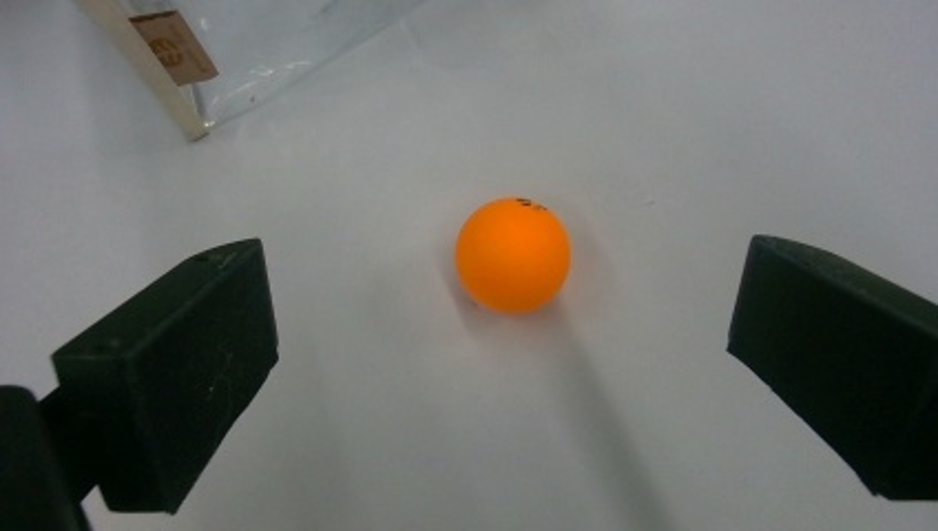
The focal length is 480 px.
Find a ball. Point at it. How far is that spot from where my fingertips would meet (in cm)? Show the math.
Where the fingertips would meet: at (506, 293), depth ≈ 11.2 cm
Ball: at (514, 255), depth ≈ 15.2 cm
Ahead = object depth - fingertip depth = 15.2 - 11.2 = 4.0 cm
Right of the fingertips ≈ 0.6 cm
Down from the fingertips ≈ -1.0 cm
Distance = √(ahead² + right² + down²) = √(4.0² + 0.6² + (-1.0)²) = 4.2 cm
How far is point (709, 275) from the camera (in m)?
0.180
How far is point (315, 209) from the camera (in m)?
0.205
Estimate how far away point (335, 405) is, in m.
0.176
